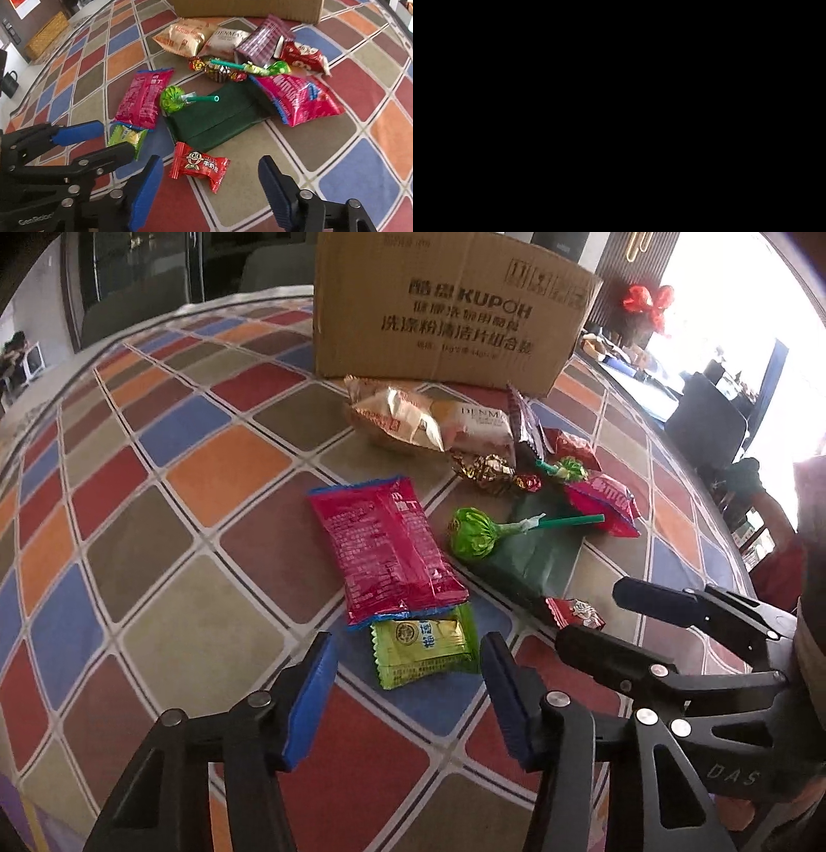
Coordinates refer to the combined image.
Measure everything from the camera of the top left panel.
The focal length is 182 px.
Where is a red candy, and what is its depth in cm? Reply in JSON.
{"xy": [198, 166], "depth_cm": 11.8}
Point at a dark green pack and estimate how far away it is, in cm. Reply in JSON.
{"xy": [216, 118], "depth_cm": 14.7}
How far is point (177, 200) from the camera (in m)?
0.126
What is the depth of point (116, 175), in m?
0.147
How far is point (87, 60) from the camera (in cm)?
29.6
